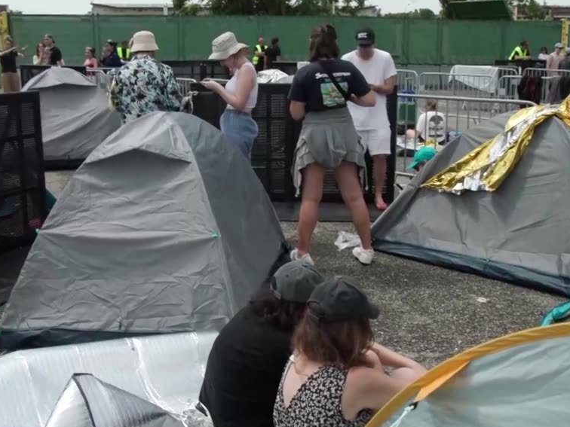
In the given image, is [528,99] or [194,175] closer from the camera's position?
[194,175]

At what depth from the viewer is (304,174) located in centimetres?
568

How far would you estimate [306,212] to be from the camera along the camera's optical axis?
18.3 ft

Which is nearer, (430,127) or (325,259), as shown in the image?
(325,259)

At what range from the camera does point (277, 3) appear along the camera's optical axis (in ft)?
113

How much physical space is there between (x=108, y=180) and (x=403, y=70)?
29.3 ft

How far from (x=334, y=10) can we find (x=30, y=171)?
31126 millimetres

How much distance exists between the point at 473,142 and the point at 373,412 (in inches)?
143

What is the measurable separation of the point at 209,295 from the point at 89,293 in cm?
70

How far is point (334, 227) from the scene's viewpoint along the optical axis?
7049mm

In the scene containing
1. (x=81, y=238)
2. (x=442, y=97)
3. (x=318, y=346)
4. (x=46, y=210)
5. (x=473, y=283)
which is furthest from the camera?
(x=442, y=97)

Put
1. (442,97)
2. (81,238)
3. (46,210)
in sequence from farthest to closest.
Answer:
(442,97) → (46,210) → (81,238)

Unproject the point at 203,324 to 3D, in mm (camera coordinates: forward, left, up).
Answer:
(4452, 453, -621)

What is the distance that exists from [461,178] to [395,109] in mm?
1785

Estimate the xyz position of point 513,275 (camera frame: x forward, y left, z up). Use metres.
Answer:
(5.53, -1.62, -0.44)

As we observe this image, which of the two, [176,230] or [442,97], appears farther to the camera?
[442,97]

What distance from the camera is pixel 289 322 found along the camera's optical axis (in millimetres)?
2954

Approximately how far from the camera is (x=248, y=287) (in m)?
4.76

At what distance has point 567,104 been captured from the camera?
5.62 meters

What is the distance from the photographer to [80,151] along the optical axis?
33.1 feet

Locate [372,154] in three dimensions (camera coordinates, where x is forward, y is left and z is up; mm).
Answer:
(7249, -816, 546)

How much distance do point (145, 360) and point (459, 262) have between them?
2.69 metres

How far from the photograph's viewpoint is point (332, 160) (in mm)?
5510
